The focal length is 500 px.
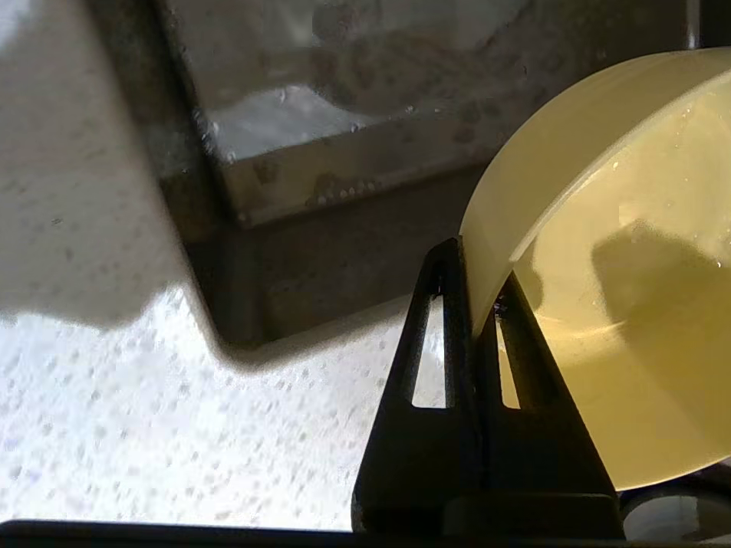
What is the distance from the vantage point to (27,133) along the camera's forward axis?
0.170 m

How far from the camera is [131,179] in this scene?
181mm

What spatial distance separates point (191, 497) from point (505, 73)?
40.6 cm

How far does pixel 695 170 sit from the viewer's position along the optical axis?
0.456 ft

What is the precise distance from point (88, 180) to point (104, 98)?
0.028 m

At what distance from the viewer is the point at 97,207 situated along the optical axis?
0.591 ft

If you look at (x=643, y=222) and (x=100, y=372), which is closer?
(x=643, y=222)

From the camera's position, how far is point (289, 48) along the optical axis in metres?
0.382

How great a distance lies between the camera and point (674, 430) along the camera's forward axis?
0.145 metres

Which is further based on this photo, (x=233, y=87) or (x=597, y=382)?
(x=233, y=87)

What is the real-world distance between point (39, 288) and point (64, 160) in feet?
0.148

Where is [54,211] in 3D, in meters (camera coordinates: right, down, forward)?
(-0.104, -0.021, 0.177)

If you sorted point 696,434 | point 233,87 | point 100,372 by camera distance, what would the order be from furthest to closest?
point 233,87 → point 100,372 → point 696,434

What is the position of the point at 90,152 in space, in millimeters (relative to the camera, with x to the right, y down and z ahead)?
(-91, -41, 176)

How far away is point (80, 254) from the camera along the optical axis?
182 mm

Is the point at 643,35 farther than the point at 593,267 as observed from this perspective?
Yes

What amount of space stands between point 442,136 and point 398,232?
13.6cm

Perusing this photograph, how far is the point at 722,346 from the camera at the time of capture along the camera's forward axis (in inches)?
5.82

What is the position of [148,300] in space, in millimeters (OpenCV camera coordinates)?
(-80, 10, 193)

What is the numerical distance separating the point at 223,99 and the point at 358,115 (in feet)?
0.340

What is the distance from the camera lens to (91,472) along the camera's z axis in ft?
0.671

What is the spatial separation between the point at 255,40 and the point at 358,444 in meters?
0.297

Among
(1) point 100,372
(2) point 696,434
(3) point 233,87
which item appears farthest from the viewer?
(3) point 233,87
